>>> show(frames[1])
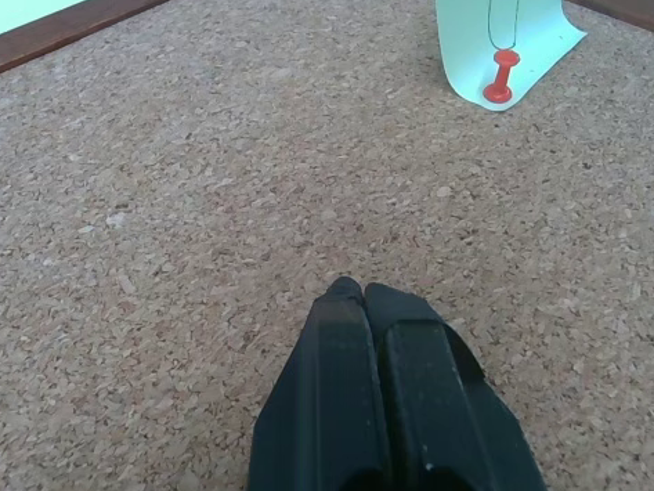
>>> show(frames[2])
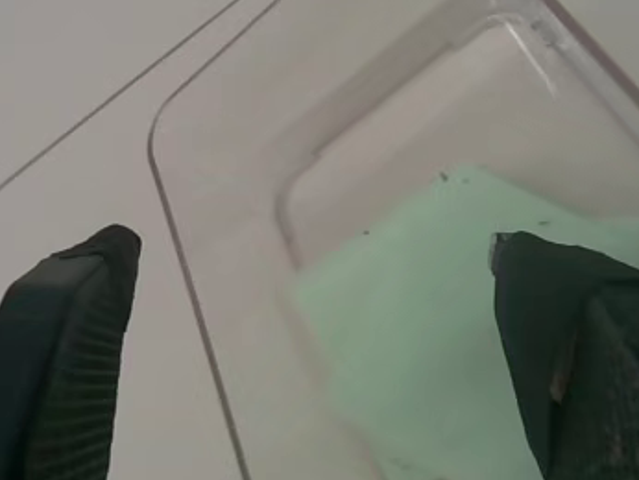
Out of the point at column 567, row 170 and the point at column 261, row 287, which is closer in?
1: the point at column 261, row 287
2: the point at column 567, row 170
2
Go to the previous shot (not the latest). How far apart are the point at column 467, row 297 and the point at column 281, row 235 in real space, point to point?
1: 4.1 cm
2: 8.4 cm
1
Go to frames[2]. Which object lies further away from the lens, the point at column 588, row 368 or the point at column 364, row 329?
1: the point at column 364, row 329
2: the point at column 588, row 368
1
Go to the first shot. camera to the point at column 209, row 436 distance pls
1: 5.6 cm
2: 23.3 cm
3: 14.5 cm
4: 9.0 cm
4
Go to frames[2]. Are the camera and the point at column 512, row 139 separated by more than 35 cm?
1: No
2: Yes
1
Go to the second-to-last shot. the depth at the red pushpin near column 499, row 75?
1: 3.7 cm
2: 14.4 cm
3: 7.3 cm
2
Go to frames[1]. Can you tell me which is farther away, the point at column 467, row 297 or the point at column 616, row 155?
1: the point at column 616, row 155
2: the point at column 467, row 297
1
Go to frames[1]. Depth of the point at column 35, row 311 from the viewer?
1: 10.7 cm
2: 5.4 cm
1
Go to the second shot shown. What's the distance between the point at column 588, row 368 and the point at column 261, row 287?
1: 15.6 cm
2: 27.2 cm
1
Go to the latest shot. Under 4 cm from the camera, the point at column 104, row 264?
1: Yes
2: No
2
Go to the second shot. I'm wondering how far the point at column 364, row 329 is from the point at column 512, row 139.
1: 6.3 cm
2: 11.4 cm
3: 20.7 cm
1
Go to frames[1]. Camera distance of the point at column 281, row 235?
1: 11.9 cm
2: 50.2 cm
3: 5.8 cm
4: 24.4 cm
1
